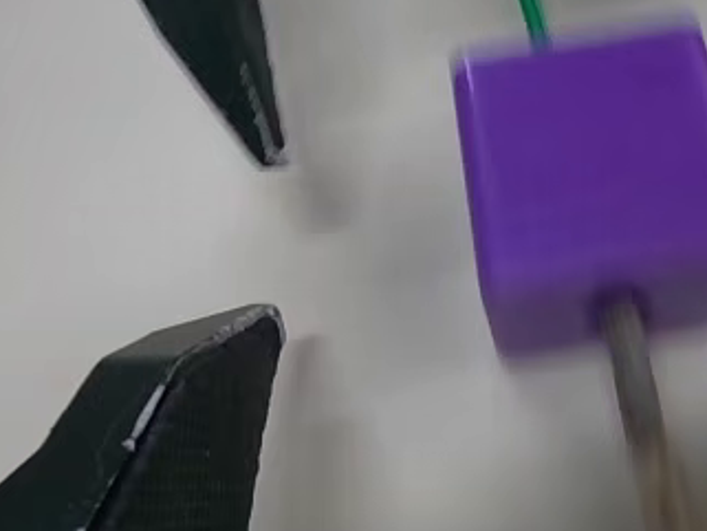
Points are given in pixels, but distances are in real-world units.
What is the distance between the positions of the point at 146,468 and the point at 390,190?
0.209ft

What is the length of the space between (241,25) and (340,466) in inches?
2.16

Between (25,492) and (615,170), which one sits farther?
(615,170)

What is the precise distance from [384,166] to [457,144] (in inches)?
0.43

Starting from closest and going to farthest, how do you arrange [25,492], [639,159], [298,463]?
[25,492] < [639,159] < [298,463]

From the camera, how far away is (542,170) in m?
0.092

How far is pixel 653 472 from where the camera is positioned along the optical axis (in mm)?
98

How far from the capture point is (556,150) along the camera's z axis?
0.304 feet

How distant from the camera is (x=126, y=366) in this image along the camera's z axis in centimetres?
7.8

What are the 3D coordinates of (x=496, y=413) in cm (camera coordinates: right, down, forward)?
(1.8, 1.9, 10.8)

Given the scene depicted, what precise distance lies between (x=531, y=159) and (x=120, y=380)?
47 mm

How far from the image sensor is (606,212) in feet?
0.292

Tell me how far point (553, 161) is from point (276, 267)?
1.82 inches

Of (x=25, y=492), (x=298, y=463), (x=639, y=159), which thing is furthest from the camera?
(x=298, y=463)

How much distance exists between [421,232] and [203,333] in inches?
1.56

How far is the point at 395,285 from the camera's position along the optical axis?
0.387 feet

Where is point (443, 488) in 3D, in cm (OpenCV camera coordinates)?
(1.1, 2.8, 10.7)

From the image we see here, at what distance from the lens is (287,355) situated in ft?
0.388

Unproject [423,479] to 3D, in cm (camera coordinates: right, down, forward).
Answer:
(0.9, 2.7, 10.8)

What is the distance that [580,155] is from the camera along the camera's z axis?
0.301 ft

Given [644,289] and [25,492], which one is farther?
[644,289]

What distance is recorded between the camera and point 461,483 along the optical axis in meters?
0.106

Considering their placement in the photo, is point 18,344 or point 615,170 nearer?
point 615,170
